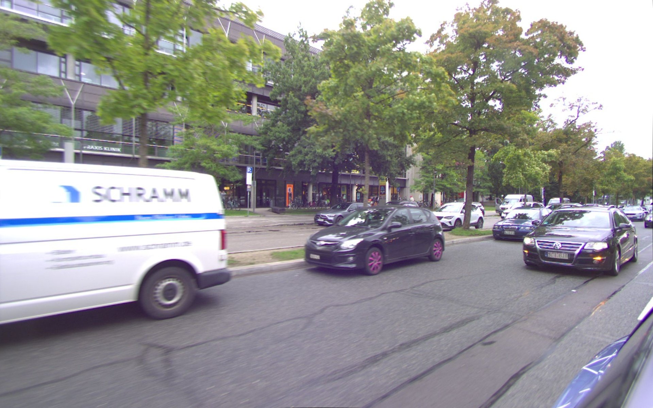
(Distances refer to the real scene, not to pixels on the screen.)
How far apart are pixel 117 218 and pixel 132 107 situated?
3.16 metres

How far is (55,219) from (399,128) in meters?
8.29

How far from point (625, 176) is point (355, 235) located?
40.1m

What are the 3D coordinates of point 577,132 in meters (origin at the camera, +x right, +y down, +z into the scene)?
(18.48, -4.71, 24.43)

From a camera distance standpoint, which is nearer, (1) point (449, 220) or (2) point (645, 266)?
(2) point (645, 266)

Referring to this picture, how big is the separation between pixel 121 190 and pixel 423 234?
6.69 m

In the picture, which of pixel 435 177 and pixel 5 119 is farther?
pixel 435 177

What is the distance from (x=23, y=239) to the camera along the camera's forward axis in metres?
3.50

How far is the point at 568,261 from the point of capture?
7.17m

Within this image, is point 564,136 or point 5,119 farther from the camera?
point 564,136

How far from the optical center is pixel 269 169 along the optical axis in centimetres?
3010

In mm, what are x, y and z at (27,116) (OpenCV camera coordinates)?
(-13069, -3572, 14989)

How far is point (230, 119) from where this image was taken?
7.31 metres

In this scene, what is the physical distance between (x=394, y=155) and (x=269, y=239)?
15.4m

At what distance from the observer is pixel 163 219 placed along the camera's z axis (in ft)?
14.5

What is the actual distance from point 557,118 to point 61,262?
31551 mm

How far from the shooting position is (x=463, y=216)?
704 inches

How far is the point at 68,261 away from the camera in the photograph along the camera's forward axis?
3.70m

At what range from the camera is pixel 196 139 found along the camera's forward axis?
22735 mm

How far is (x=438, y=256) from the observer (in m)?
8.99

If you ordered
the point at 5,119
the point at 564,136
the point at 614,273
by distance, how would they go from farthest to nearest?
the point at 564,136 → the point at 5,119 → the point at 614,273

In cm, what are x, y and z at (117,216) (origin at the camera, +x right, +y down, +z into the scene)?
(-247, 20, 408)

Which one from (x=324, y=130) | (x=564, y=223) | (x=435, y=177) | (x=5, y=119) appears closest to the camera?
(x=564, y=223)
